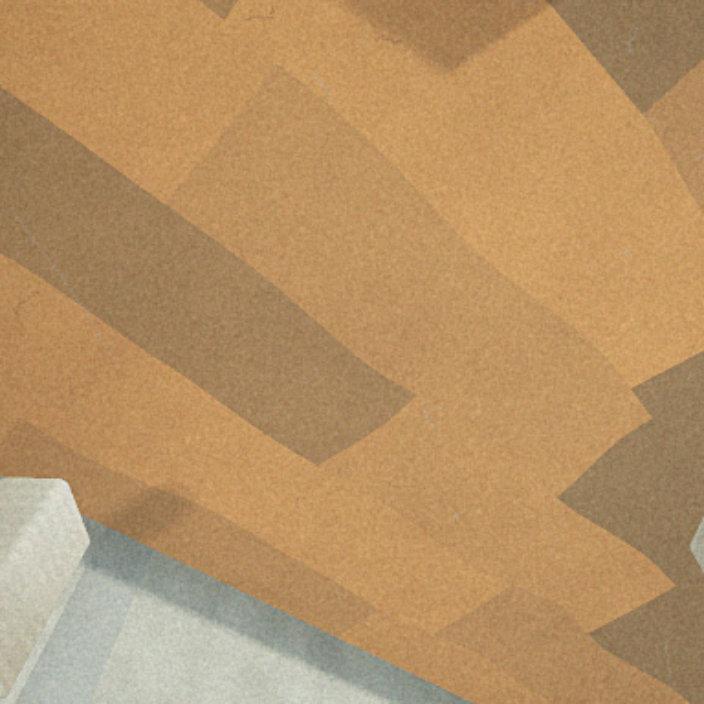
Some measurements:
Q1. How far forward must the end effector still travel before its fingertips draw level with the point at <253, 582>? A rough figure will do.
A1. 96 millimeters

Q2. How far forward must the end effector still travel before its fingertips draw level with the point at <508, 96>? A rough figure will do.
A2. 97 millimeters

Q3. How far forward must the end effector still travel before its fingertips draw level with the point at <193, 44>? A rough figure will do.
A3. 97 millimeters

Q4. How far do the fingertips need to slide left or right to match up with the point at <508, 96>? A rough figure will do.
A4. 31 millimeters right

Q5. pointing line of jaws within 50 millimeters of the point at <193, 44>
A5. No

